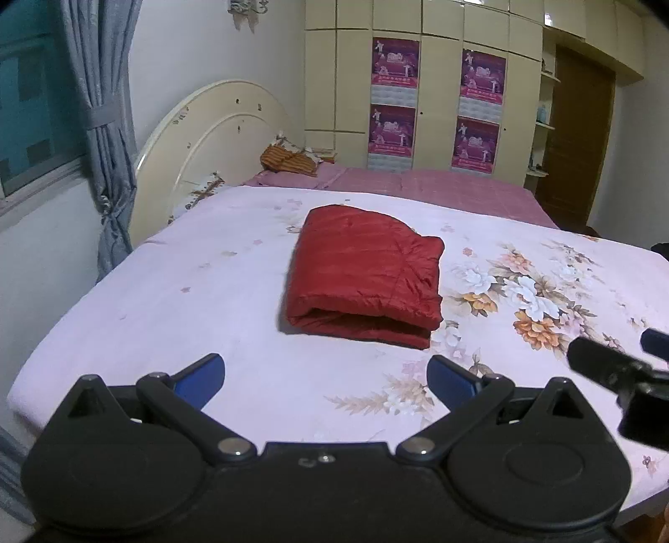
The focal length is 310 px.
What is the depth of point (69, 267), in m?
0.729
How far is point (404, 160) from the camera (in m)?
2.485
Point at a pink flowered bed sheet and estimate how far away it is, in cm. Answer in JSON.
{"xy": [449, 189], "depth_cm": 175.2}
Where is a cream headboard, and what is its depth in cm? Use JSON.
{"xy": [219, 130], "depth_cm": 130.2}
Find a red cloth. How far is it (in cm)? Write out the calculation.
Position in the image: (366, 276)
Endpoints: (292, 264), (438, 285)
Apparent span = sqrt((438 - 292)^2 + (285 - 264)^2) = 148 px
Physical span ≈ 22.3 cm
Distance = focal length * physical span / apparent span = 310 * 22.3 / 148 = 46.7 cm
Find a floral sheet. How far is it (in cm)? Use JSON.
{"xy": [203, 287], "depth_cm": 50.5}
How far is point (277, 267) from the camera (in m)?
0.563
